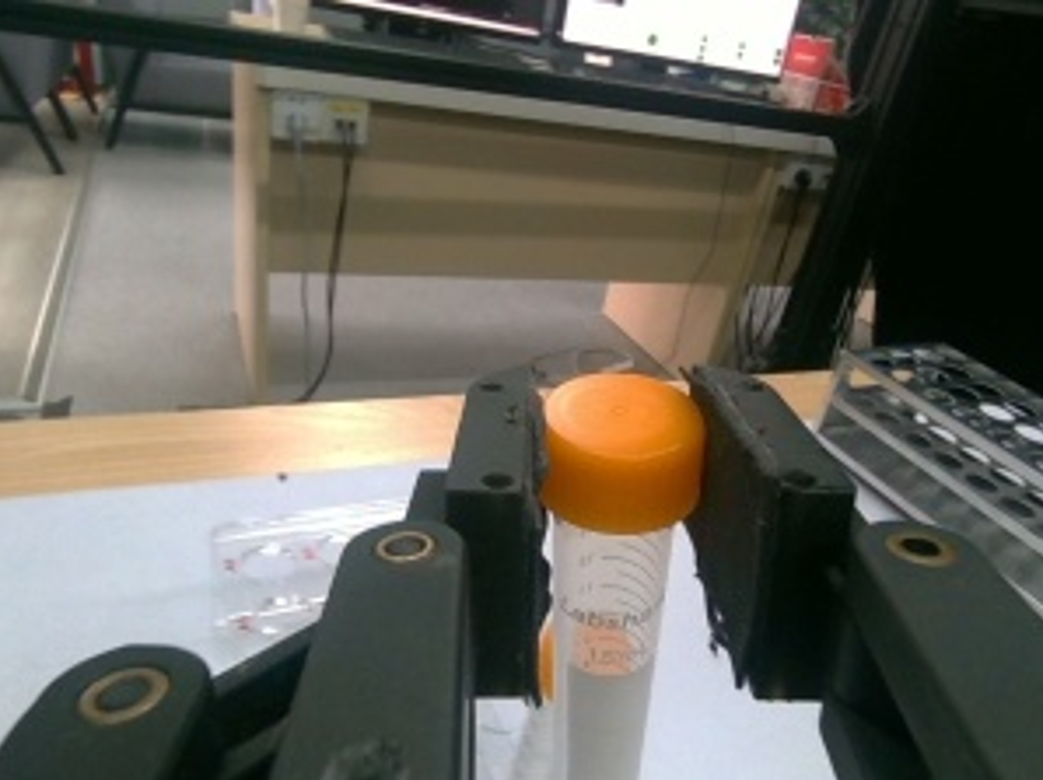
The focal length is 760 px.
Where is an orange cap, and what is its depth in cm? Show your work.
Position in the image: (624, 428)
Edge pixels: (552, 451), (702, 457)
Apparent span = √((702 − 552)² + (457 − 451)²) = 150 px
Physical span ≈ 2.0 cm
Depth = focal length × physical span ÷ apparent span = 760 × 2.0 ÷ 150 = 10.1 cm
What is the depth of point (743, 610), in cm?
8.4
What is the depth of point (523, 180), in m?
1.58
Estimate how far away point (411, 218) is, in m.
1.54
